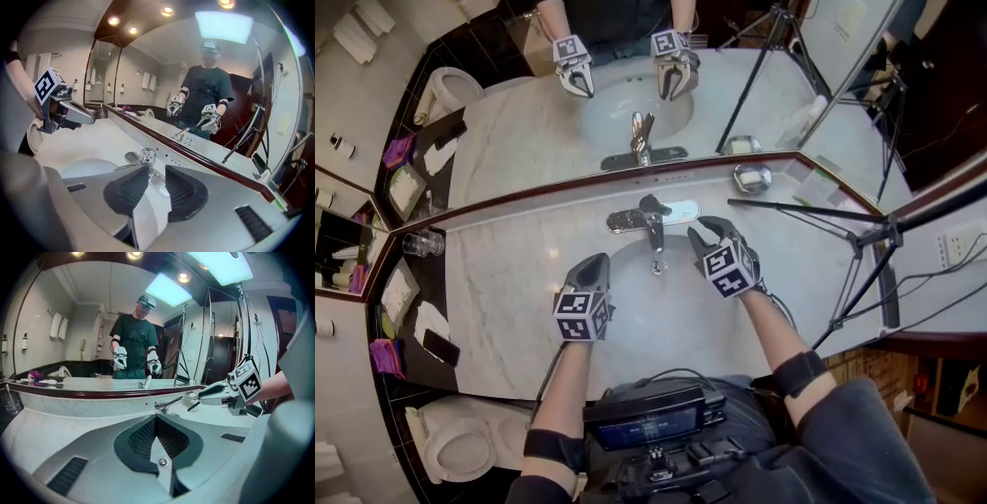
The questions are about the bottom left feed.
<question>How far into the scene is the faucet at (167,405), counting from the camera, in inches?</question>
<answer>about 10.7 in</answer>
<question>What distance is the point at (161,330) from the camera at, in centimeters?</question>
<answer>about 187.7 cm</answer>
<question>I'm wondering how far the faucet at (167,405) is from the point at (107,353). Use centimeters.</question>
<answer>about 216.5 cm</answer>
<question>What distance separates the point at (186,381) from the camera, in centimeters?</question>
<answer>about 100.0 cm</answer>
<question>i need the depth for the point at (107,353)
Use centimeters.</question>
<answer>about 175.9 cm</answer>
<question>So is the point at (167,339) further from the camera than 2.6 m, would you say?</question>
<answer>no</answer>
